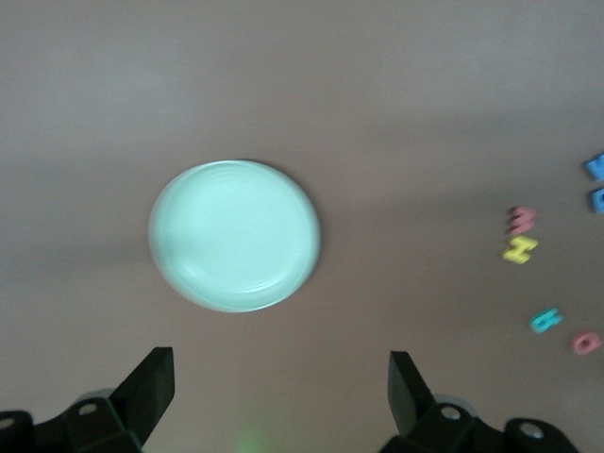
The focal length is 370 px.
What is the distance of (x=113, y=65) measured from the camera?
0.407 m

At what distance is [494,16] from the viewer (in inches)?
15.60

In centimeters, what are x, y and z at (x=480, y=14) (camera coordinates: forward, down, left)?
(39.6, -23.6, -19.2)

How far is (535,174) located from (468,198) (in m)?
0.087

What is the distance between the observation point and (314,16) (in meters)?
0.394

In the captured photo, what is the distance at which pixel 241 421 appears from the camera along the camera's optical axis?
0.579 metres

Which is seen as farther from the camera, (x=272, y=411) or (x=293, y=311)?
(x=272, y=411)

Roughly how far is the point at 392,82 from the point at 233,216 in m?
0.247

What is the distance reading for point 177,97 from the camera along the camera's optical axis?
0.419 meters

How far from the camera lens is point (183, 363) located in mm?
541

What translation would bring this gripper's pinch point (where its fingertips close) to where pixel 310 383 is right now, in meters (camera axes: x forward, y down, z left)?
(0.391, 0.171, -0.018)

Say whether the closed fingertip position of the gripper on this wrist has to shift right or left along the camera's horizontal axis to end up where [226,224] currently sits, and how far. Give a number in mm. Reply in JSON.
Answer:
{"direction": "left", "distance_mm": 90}

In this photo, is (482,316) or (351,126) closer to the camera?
(351,126)

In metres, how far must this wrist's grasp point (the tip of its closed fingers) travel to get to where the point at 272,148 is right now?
0.320

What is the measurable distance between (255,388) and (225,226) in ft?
0.865

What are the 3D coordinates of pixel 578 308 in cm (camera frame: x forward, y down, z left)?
(51.9, 11.1, -39.1)

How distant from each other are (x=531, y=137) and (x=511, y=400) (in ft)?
1.334

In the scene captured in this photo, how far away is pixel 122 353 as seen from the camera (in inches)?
21.01

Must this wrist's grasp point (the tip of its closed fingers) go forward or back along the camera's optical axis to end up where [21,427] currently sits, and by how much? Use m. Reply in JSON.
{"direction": "back", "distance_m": 0.068}

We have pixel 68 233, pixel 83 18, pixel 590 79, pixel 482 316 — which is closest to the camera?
pixel 83 18

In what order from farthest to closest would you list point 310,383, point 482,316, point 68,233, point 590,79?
point 310,383
point 482,316
point 68,233
point 590,79

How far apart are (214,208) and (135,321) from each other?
0.691ft

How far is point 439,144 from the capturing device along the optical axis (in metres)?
0.441

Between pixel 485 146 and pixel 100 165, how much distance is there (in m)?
0.470

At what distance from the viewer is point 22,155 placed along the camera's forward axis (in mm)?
438

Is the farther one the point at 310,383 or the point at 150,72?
the point at 310,383

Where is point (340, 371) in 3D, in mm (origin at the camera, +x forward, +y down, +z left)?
(549, 212, -53)
